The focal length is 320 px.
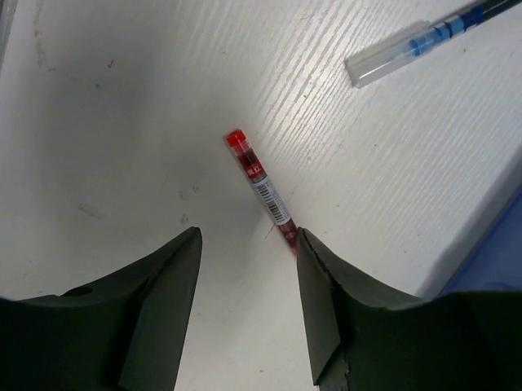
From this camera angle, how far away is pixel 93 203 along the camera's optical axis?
17.8cm

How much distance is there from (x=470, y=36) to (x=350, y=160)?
87 mm

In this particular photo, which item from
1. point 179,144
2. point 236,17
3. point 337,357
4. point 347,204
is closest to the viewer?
point 337,357

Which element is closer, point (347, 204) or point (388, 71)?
point (388, 71)

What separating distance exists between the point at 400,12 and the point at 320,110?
60mm

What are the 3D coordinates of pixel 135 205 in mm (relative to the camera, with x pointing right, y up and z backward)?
(-71, -3, -181)

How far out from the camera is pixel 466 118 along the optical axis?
181 millimetres

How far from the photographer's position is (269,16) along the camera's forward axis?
15.1 centimetres

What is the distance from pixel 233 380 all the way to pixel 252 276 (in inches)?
3.84

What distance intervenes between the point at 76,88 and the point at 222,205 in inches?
3.75

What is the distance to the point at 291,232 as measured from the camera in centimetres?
19.1

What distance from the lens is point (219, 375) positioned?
24.1 centimetres

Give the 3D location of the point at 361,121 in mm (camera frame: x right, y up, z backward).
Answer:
(55, 44, -175)

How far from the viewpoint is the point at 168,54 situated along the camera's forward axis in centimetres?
15.3

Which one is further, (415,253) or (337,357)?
(415,253)

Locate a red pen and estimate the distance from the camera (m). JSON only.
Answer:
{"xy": [263, 192], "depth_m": 0.180}

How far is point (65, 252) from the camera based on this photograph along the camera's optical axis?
18.9 centimetres

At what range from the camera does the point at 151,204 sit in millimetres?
182
